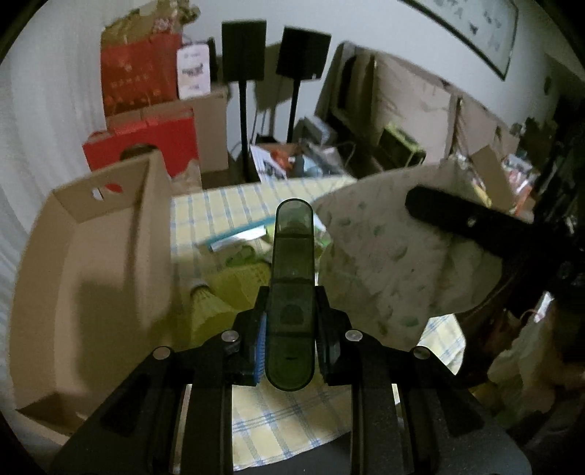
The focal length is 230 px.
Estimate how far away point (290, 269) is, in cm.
11.4
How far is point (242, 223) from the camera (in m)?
0.311
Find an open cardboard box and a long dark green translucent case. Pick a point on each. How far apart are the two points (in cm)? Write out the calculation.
Open cardboard box: at (99, 263), depth ≈ 24.0 cm
Long dark green translucent case: at (293, 278), depth ≈ 11.1 cm
Gap in the image plane ≈ 28.2 cm
Depth gap = 24.0 - 11.1 = 12.9 cm
Distance = √(gap in the image plane² + depth gap²) = √(28.2² + 12.9²) = 31.0 cm
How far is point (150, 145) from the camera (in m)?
0.456
